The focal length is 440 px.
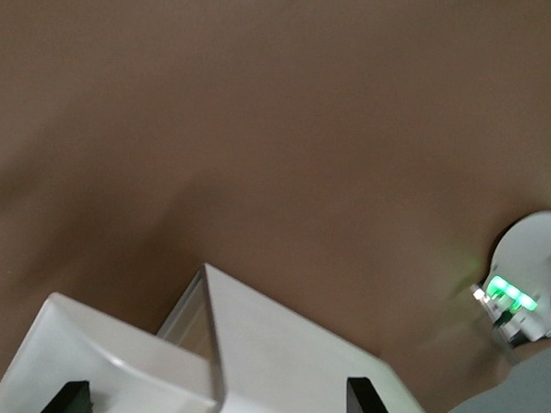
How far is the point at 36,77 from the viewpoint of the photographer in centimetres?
49.2

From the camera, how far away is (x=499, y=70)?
1.995 feet

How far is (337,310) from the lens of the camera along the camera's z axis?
0.672 metres

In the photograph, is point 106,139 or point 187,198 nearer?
point 106,139

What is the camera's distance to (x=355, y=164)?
23.84 inches

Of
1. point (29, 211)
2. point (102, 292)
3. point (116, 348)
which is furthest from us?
point (102, 292)

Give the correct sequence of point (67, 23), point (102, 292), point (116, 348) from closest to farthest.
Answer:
point (116, 348) < point (67, 23) < point (102, 292)

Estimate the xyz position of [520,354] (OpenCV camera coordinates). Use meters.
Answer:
(0.431, 0.261, 0.776)

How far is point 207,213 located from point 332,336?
0.277m

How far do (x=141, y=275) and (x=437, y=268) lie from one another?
447mm

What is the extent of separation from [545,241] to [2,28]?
2.446 ft

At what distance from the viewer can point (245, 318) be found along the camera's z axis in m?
0.503

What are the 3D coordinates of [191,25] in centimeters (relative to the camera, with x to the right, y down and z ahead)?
(-9.9, -21.1, 51.1)

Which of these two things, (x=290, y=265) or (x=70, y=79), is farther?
(x=290, y=265)

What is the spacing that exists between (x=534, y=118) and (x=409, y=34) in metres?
0.231

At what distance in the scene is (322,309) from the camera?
2.183ft

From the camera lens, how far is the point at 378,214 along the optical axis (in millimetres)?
637

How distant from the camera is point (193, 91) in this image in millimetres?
533

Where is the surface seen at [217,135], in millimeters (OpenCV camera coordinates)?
(-75, -90, 555)

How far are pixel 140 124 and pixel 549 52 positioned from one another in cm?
55.1

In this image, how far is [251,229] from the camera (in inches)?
23.73

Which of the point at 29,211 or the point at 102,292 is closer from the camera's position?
the point at 29,211

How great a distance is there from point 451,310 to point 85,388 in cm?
68.8
